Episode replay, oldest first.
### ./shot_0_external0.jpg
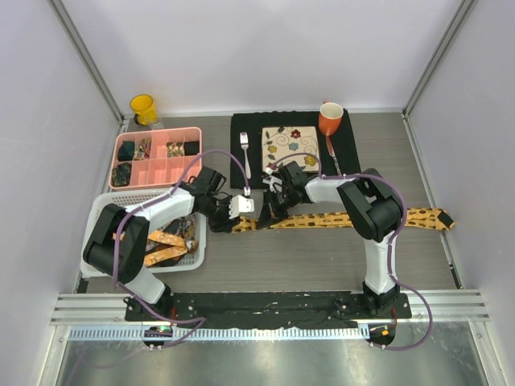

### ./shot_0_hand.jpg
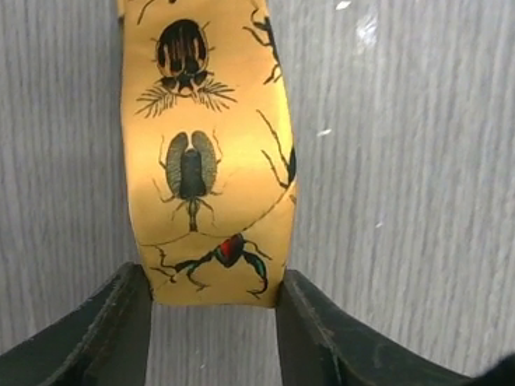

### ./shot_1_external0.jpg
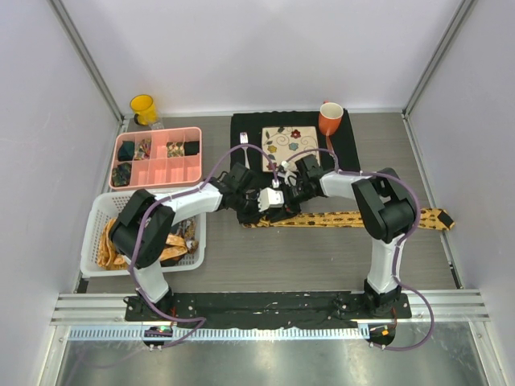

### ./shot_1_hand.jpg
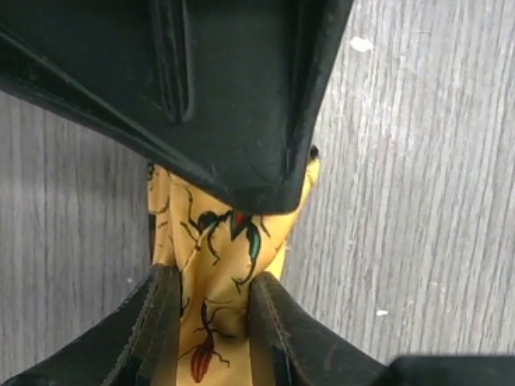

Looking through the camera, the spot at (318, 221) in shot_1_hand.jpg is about 0.165 m away.
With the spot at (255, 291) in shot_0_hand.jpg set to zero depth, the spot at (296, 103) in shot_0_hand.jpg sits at 0.026 m.
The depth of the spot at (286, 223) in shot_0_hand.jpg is 0.119 m.
